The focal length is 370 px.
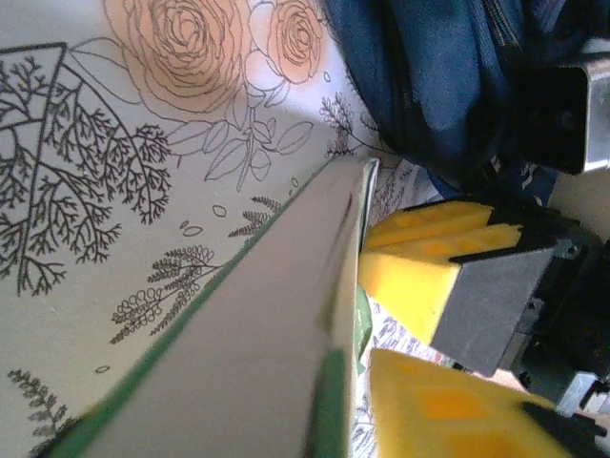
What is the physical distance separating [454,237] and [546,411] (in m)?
0.09

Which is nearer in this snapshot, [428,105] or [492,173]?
[428,105]

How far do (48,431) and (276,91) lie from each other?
105mm

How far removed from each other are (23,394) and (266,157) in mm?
84

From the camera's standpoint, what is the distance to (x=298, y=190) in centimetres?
13.5

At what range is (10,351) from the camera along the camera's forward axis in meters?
0.07

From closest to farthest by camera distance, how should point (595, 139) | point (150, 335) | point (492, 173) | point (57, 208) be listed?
point (57, 208) → point (150, 335) → point (595, 139) → point (492, 173)

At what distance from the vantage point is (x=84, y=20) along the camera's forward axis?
7.0 centimetres

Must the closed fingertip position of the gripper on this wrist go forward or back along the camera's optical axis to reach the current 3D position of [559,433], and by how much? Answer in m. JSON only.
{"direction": "back", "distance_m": 0.038}

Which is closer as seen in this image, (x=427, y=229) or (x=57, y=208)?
(x=57, y=208)

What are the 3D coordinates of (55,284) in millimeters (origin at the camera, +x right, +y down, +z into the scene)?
(-52, 11, 76)

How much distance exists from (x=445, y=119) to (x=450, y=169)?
3.1 centimetres

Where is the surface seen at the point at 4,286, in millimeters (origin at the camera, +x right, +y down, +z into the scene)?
(-57, 11, 69)

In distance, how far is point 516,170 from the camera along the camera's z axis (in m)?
0.17

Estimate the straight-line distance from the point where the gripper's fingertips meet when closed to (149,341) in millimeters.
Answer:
44

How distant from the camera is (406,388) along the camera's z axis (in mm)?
69

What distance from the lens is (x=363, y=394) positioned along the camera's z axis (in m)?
0.23

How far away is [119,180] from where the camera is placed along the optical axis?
82mm

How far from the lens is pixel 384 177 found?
191mm

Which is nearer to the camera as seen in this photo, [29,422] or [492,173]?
[29,422]

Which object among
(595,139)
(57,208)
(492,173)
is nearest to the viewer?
(57,208)

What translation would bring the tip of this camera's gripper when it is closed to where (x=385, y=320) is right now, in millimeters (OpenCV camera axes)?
(47, 22, 139)

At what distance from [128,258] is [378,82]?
0.370 ft

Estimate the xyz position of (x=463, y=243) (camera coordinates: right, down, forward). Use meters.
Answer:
(0.058, 0.005, 0.138)

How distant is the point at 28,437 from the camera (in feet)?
0.25

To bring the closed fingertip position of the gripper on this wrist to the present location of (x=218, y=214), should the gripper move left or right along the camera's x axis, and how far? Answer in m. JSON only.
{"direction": "left", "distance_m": 0.028}

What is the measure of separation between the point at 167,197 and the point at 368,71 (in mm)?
93
